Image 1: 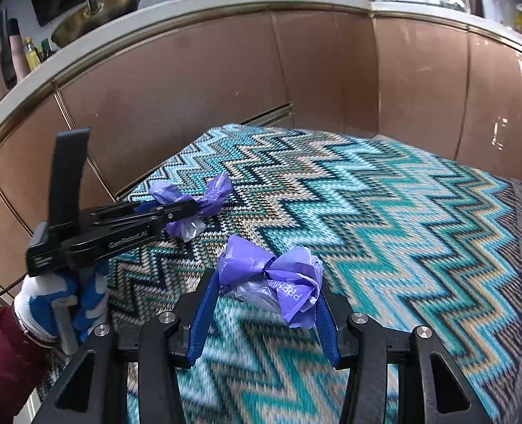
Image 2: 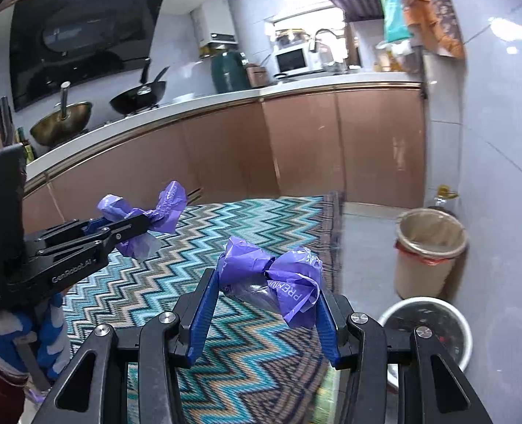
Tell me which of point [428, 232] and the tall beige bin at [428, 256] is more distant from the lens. point [428, 232]
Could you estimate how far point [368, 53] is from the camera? 116.3 cm
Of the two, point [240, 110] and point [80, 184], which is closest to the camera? point [80, 184]
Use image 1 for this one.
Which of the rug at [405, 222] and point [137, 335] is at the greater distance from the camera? the rug at [405, 222]
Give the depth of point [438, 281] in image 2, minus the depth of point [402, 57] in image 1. -11.3 cm
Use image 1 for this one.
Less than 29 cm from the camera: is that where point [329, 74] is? no
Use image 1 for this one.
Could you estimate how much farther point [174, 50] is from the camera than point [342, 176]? 12.3 cm
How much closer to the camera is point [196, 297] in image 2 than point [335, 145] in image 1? 22.1 cm
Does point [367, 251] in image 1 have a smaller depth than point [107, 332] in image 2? no
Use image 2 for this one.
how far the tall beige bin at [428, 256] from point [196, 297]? 67.6 cm
